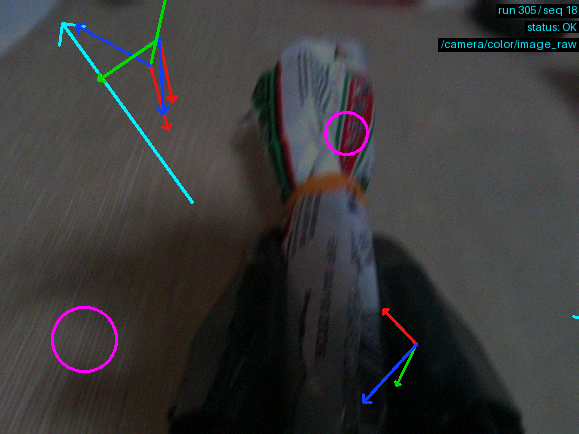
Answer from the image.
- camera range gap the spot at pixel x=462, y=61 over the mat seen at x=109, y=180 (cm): 9.5
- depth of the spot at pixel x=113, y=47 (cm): 22.1
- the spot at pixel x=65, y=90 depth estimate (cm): 19.1
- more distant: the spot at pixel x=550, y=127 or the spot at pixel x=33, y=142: spot at pixel x=550, y=127
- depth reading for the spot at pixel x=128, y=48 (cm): 22.2
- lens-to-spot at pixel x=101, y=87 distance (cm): 19.6
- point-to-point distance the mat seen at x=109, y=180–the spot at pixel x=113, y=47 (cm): 11.3
